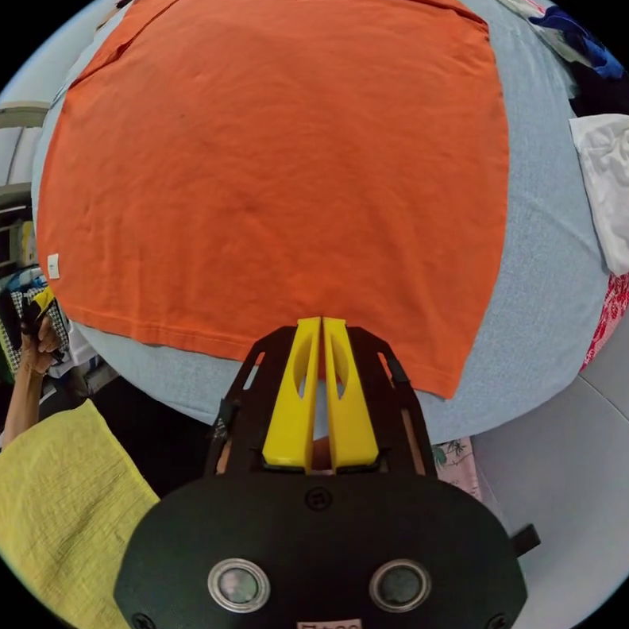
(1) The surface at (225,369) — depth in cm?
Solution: 24.2 cm.
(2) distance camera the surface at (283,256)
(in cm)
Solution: 19.5 cm.
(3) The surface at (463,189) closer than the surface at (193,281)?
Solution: Yep.
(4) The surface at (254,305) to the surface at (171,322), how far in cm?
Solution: 10.9 cm.
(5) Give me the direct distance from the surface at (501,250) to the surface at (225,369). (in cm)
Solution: 32.2 cm.
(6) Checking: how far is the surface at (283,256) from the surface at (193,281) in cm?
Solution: 10.0 cm.
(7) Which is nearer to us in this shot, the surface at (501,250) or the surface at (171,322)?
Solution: The surface at (501,250).
